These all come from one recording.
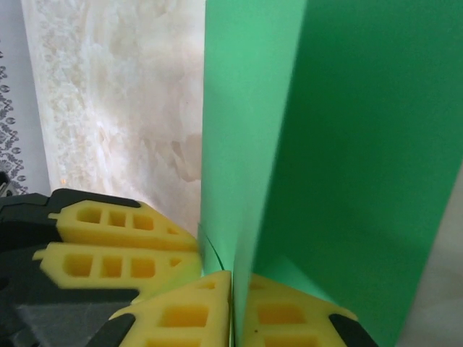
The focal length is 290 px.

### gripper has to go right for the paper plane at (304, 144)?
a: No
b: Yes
b: Yes

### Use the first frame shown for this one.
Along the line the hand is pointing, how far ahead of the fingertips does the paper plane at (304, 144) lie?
0.5 inches

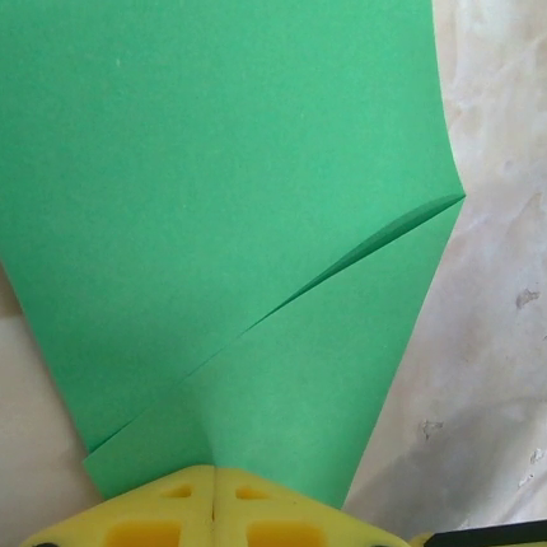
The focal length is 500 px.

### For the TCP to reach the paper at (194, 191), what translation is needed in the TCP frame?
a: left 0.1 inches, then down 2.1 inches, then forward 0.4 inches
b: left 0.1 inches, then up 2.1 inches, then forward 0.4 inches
b: left 0.1 inches, then up 2.1 inches, then forward 0.4 inches

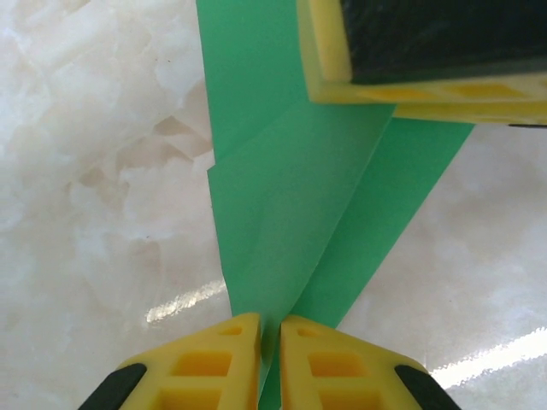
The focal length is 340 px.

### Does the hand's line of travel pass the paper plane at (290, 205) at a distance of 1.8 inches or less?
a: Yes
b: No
a: Yes

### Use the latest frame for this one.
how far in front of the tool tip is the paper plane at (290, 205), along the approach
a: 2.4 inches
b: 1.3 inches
b: 1.3 inches

